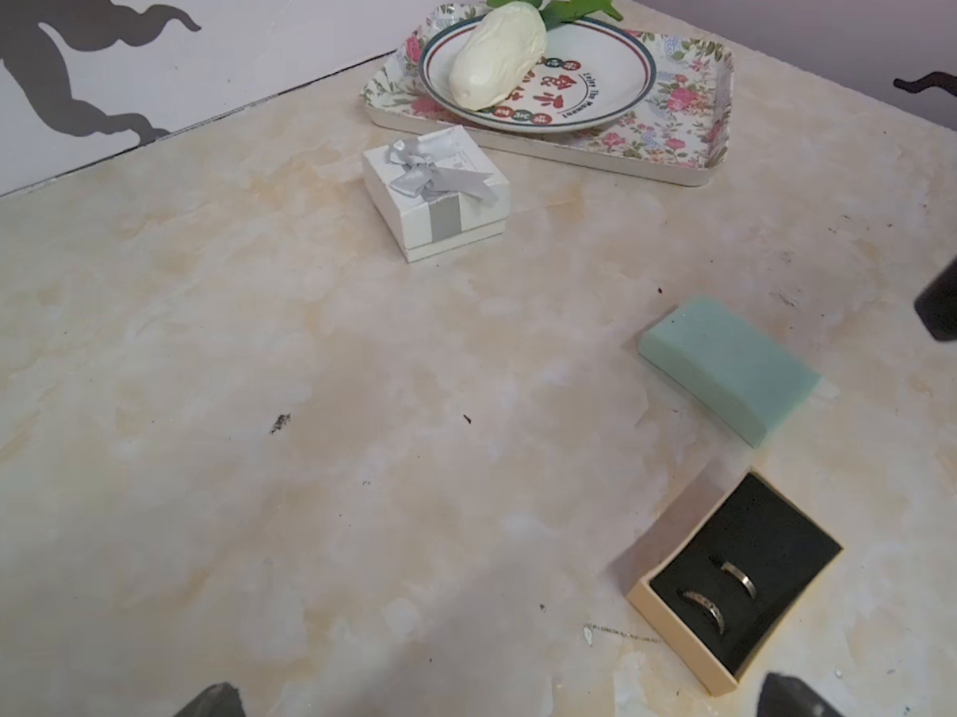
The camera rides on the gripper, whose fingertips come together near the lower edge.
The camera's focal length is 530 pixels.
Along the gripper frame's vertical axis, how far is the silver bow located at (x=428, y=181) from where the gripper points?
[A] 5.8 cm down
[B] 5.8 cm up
B
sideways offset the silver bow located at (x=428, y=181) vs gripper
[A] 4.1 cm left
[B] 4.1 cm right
A
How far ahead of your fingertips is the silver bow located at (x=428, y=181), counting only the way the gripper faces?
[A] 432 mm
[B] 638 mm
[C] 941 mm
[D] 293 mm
D
